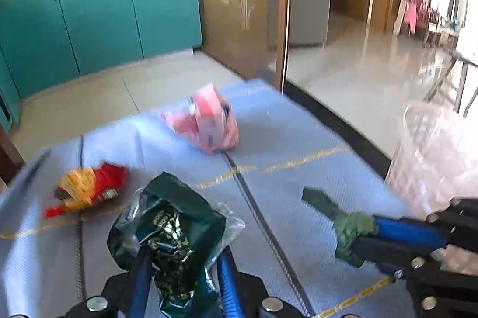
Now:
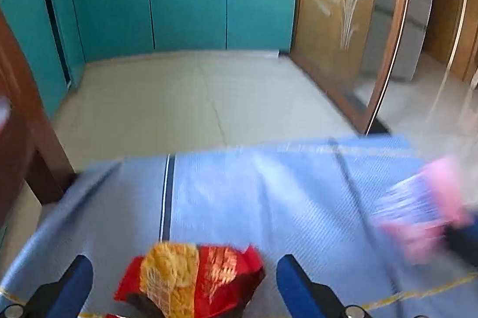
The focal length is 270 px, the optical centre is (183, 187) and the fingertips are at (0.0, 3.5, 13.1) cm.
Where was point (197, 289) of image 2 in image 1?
[94, 189]
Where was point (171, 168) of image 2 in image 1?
[82, 142]
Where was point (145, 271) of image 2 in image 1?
[63, 183]
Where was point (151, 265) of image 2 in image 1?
[67, 180]
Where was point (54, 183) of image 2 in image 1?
[12, 166]
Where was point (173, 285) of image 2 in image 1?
[80, 188]
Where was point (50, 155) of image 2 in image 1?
[8, 150]
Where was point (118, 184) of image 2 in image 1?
[51, 159]
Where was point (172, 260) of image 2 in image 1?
[79, 176]
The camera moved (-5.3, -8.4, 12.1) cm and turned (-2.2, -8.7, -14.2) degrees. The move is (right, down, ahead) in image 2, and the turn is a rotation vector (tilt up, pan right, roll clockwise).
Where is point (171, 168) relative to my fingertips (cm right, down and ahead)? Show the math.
Same point in image 1: (82, 142)
Lens distortion: too large to triangulate
Estimated depth: about 23.1 cm
Right of the camera = (x - centre x) * depth / focal length = (171 - 183) * 23.1 / 270 = -1.0 cm
Down from the camera = (y - centre y) * depth / focal length = (168 - 187) * 23.1 / 270 = -1.6 cm
Offset = (right, down, depth) - fingertips = (-1.0, -1.6, 23.1) - (0.0, 3.5, 13.1) = (-1.0, -5.1, 10.0) cm
Between the fingers? no
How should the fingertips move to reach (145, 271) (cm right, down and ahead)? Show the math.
Same point in image 1: (63, 183)
Lens distortion: small
With the camera's turn undone = (63, 183) rotated by (2.2, 8.7, 14.2) degrees = (114, 150)
Shift in y = 150 - 271 = -121 px
Pixels from centre = 150 - 187 = -37 px
Depth = (focal length * move down - pixels from centre * move ahead) / shift = (270 * (-8.4) - (-37) * 12.1) / (-121) = (-2268 - (-447.7)) / (-121) = -1820.3 / (-121) = 15.0 cm
Right of the camera: about -2.2 cm
Down from the camera: about 4.9 cm
Offset = (right, down, depth) - fingertips = (-2.2, 4.9, 15.0) - (0.0, 3.5, 13.1) = (-2.2, 1.4, 1.9) cm
Between the fingers? no
